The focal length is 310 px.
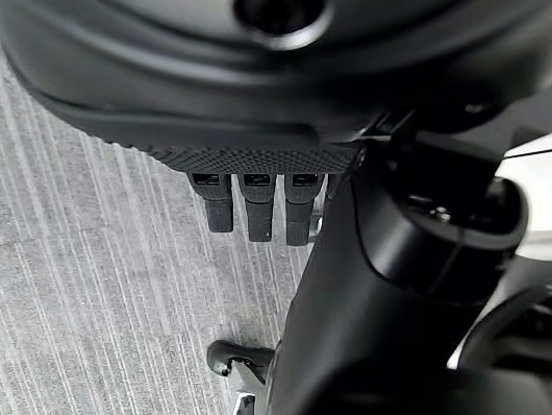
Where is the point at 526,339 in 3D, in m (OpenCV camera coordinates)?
(0.080, 0.042, 0.097)

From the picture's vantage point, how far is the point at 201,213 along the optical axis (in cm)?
57.5

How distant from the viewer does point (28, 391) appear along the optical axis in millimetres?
601

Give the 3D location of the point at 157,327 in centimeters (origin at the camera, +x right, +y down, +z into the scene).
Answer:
(-22.7, 23.2, 59.7)

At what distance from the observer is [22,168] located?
0.55 metres

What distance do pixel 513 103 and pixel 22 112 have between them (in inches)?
26.68

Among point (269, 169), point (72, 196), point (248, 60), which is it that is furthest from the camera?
point (72, 196)

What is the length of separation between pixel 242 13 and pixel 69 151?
610mm

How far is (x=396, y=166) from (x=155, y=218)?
561 mm

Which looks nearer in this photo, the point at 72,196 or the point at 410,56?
the point at 410,56

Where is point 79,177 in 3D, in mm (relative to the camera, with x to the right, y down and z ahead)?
(-336, -50, 553)

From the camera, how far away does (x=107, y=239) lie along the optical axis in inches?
22.32

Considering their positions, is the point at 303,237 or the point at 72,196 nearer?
the point at 303,237

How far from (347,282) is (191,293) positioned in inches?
22.43

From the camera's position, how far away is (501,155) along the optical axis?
0.07 metres

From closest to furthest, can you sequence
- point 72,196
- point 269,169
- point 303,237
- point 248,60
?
point 248,60, point 269,169, point 303,237, point 72,196

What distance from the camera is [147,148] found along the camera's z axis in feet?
0.25

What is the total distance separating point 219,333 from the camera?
1.986 feet

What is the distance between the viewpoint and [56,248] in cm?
56.3

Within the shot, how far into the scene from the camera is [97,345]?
0.59 metres

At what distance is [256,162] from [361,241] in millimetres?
34

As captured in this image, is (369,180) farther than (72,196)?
No

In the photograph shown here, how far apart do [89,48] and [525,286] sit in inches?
5.26
